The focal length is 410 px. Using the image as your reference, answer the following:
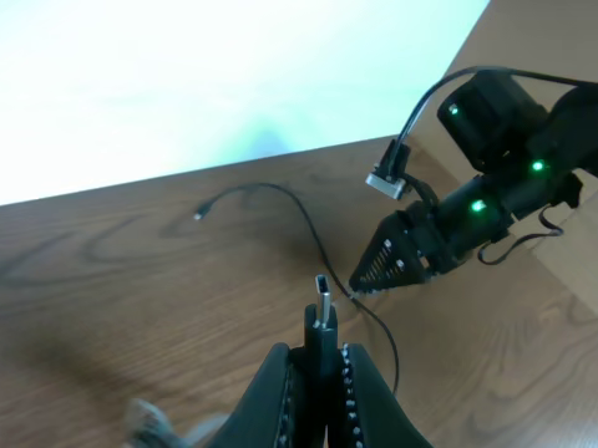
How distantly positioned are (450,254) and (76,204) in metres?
0.48

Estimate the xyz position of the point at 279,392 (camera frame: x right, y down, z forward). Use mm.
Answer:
(-3, 30, 71)

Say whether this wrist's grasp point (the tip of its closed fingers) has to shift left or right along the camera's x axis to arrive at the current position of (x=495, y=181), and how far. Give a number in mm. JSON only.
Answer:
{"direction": "right", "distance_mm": 164}

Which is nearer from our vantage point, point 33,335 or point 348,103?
point 33,335

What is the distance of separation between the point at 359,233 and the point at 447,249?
36.2cm

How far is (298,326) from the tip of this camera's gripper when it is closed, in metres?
0.46

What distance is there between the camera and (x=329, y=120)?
794 mm

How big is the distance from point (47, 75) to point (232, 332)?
349mm

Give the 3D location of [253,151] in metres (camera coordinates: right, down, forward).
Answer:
(-0.080, -0.130, 0.727)

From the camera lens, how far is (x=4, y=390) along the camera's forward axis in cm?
39.0

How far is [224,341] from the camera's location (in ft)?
1.63

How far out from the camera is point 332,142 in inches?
33.88

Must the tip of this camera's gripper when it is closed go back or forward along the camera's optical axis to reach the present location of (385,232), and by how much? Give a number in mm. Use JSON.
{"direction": "forward", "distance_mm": 265}

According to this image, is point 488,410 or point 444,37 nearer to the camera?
point 488,410

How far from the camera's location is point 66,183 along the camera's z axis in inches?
21.51

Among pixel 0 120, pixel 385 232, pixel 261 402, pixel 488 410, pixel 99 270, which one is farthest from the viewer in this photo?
pixel 488 410

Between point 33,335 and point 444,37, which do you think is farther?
point 444,37

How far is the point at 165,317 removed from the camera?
49.0 centimetres

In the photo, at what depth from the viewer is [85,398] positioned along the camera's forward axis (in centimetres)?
40.7

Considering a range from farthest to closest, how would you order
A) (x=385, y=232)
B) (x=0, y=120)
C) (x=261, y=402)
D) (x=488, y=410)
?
1. (x=488, y=410)
2. (x=0, y=120)
3. (x=385, y=232)
4. (x=261, y=402)

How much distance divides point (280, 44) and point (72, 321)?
17.54 inches

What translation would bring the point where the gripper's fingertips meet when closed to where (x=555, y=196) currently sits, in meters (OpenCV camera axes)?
(0.218, -0.058, 0.242)

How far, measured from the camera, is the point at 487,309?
70.3 cm

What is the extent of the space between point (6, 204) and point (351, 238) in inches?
19.38

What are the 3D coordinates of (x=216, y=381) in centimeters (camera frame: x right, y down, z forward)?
(-9.3, 17.8, 46.1)

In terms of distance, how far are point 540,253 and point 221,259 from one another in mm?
706

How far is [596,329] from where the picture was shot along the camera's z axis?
773 millimetres
